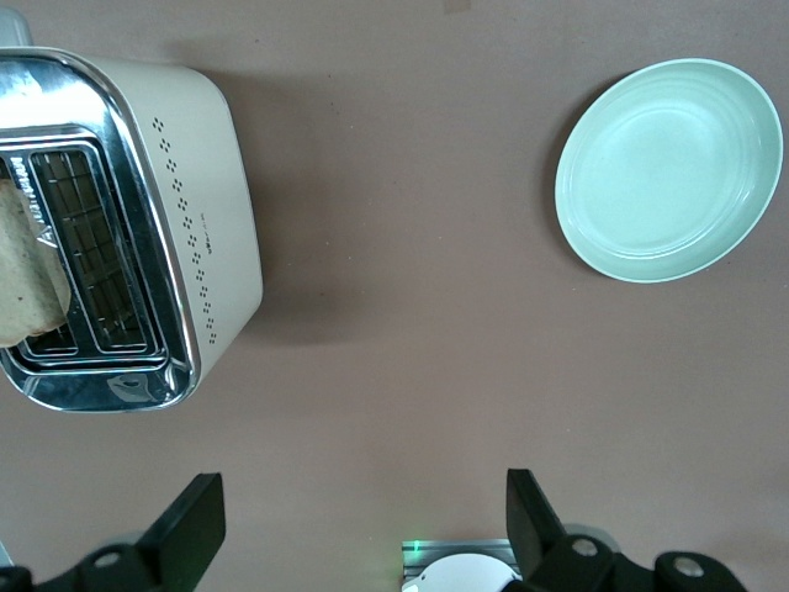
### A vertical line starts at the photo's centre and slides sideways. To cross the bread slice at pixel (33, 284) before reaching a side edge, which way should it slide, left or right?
left

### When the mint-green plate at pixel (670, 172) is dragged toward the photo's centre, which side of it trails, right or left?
right

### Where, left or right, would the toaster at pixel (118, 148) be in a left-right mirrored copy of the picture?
right

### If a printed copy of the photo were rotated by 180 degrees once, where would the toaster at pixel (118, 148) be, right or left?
right

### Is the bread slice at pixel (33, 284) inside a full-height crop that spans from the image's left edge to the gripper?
yes

